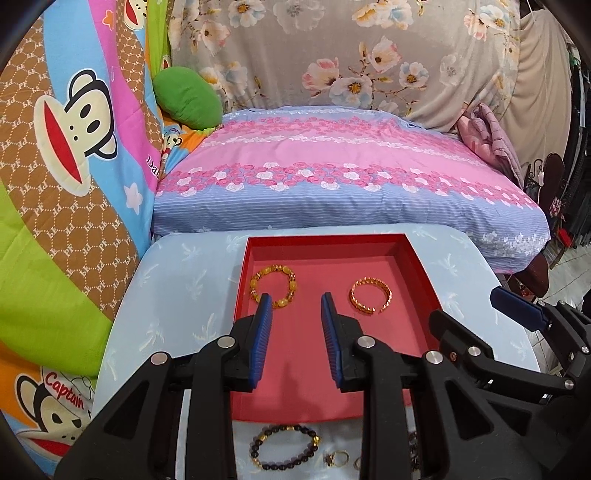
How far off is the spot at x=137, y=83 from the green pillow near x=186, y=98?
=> 30.1 centimetres
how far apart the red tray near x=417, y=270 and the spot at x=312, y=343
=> 17.3 centimetres
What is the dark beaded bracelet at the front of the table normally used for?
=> Wearing on the wrist
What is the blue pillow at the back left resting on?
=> That pillow is green, not blue; it's on the bed.
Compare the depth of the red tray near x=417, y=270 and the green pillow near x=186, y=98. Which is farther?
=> The green pillow
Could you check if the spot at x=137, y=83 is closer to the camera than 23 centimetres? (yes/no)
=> No
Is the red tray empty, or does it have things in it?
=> The red tray has two pieces of jewellery in it.
